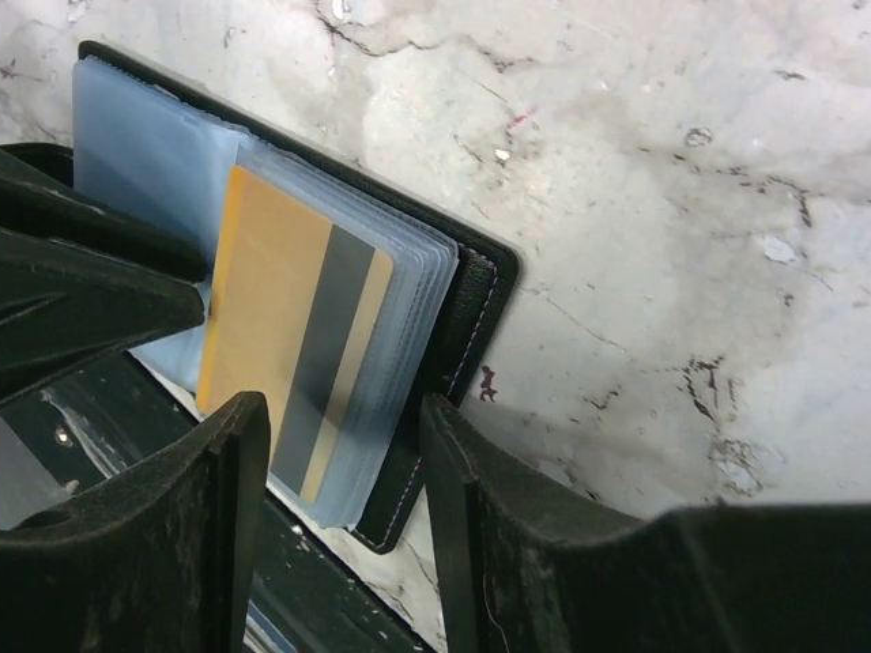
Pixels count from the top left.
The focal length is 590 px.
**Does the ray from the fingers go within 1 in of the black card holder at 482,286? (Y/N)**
N

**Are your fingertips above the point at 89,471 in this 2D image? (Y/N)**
Y

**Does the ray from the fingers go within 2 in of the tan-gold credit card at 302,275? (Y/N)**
Y

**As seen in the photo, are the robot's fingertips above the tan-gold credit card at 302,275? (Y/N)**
N

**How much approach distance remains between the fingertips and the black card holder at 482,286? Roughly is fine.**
1 cm

